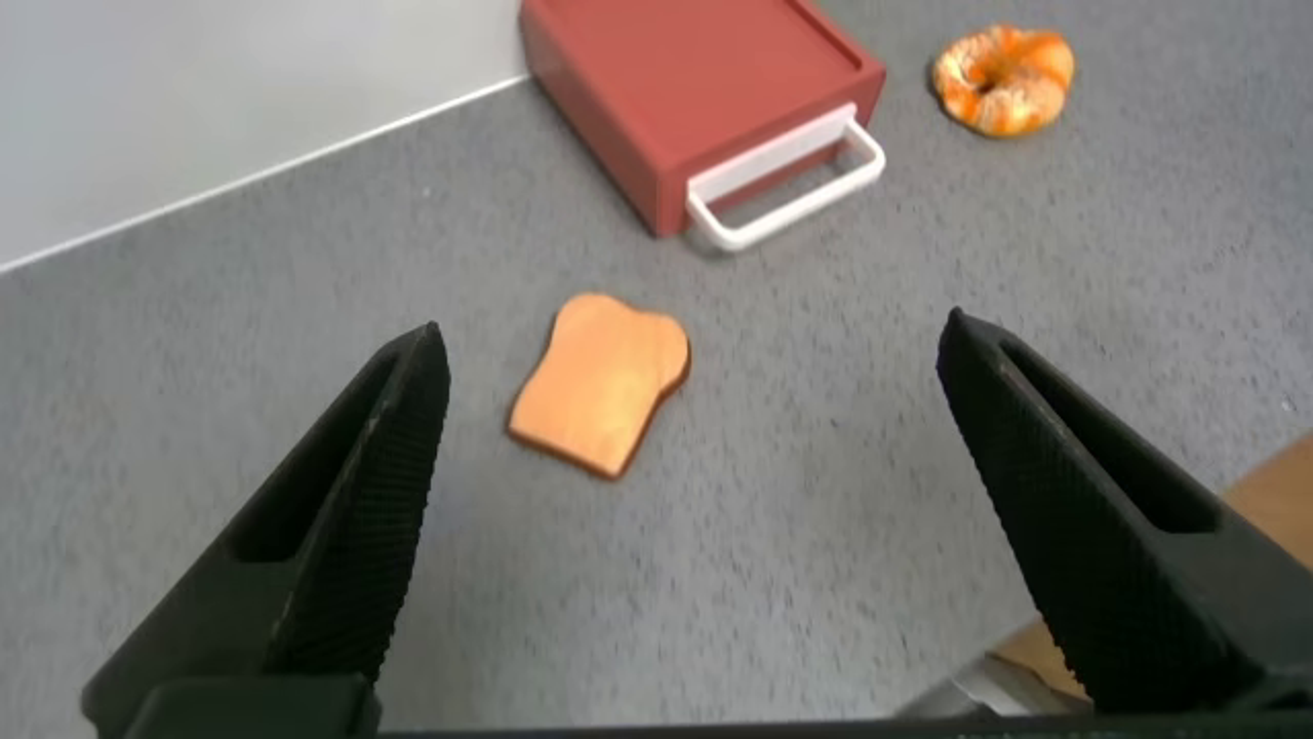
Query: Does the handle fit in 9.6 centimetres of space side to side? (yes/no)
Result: yes
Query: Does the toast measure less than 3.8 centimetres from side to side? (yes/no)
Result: no
